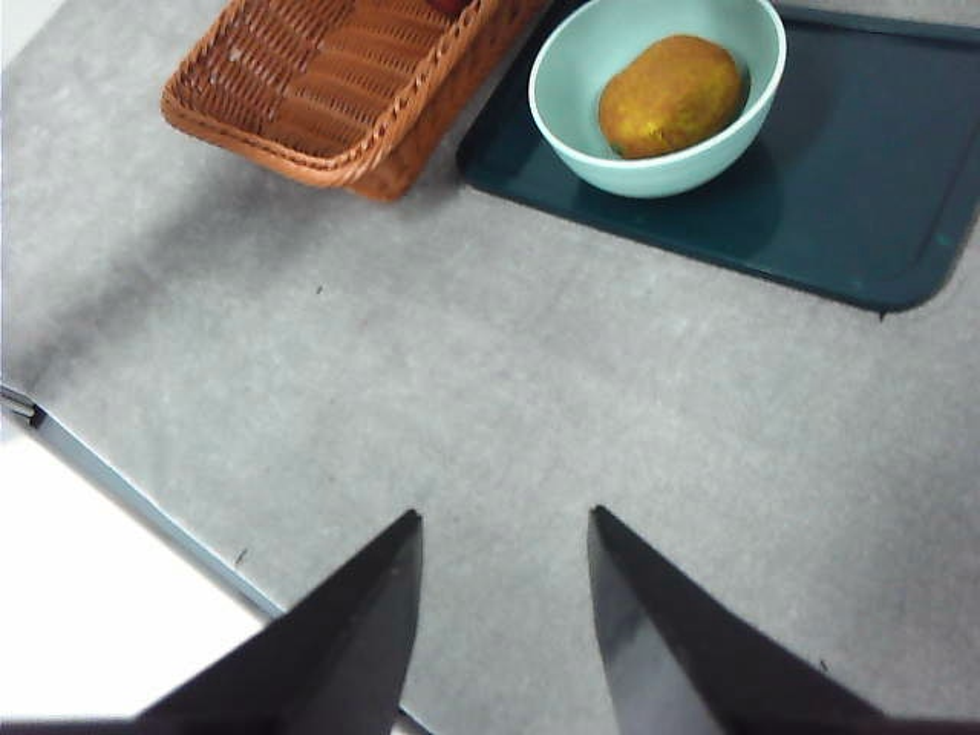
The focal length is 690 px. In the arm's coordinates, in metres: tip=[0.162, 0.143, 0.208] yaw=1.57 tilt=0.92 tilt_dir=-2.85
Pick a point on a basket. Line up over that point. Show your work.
Basket: at (339, 92)
Where the gripper would land: (670, 650)
Offset right in the picture ≈ -0.181 m
Offset up in the picture ≈ 0.360 m
Picture right, in the arm's axes = (cos(yaw), sin(yaw)) = (cos(1.57), sin(1.57)) = (0.001, 1.000)
Picture up, in the arm's axes = (-sin(yaw), cos(yaw)) = (-1.000, 0.001)
Move = offset right × picture right + offset up × picture up = -0.181 × (0.001, 1.000) + 0.360 × (-1.000, 0.001) = (-0.360, -0.181) m
Goal = tip + move = (0.162, 0.143) + (-0.360, -0.181) = (-0.198, -0.038) m
Distance to move = √((-0.360)² + (-0.181)²) = 0.403 m
Already lined up (within 0.02 m)? 0.403 ≥ 0.02, so no
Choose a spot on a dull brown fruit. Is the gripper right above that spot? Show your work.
Dull brown fruit: at (679, 92)
Where the gripper would land: (670, 650)
Offset right in the picture ≈ 0.040 m
Offset up in the picture ≈ 0.243 m
Picture right, in the arm's axes = (cos(yaw), sin(yaw)) = (cos(1.57), sin(1.57)) = (0.001, 1.000)
Picture up, in the arm's axes = (-sin(yaw), cos(yaw)) = (-1.000, 0.001)
Move = offset right × picture right + offset up × picture up = 0.040 × (0.001, 1.000) + 0.243 × (-1.000, 0.001) = (-0.243, 0.040) m
Goal = tip + move = (0.162, 0.143) + (-0.243, 0.040) = (-0.081, 0.183) m
Distance to move = √((-0.243)² + 0.040²) = 0.246 m
Lined up (within 0.02 m)? 0.246 ≥ 0.02, so no
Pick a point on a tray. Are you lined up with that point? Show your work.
Tray: at (849, 205)
Where the gripper would land: (670, 650)
Offset right in the picture ≈ 0.106 m
Offset up in the picture ≈ 0.192 m
Picture right, in the arm's axes = (cos(yaw), sin(yaw)) = (cos(1.57), sin(1.57)) = (0.001, 1.000)
Picture up, in the arm's axes = (-sin(yaw), cos(yaw)) = (-1.000, 0.001)
Move = offset right × picture right + offset up × picture up = 0.106 × (0.001, 1.000) + 0.192 × (-1.000, 0.001) = (-0.192, 0.106) m
Goal = tip + move = (0.162, 0.143) + (-0.192, 0.106) = (-0.030, 0.249) m
Distance to move = √((-0.192)² + 0.106²) = 0.219 m
Lined up (within 0.02 m)? 0.219 ≥ 0.02, so no
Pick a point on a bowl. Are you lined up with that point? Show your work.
Bowl: at (607, 31)
Where the gripper would land: (670, 650)
Offset right in the picture ≈ 0.009 m, ignoring height (the point only appears left of the landing spot because of the viewpoint)
Offset up in the picture ≈ 0.301 m
Picture right, in the arm's axes = (cos(yaw), sin(yaw)) = (cos(1.57), sin(1.57)) = (0.001, 1.000)
Picture up, in the arm's axes = (-sin(yaw), cos(yaw)) = (-1.000, 0.001)
Move = offset right × picture right + offset up × picture up = 0.009 × (0.001, 1.000) + 0.301 × (-1.000, 0.001) = (-0.301, 0.009) m
Goal = tip + move = (0.162, 0.143) + (-0.301, 0.009) = (-0.139, 0.152) m
Distance to move = √((-0.301)² + 0.009²) = 0.301 m
Lined up (within 0.02 m)? 0.301 ≥ 0.02, so no
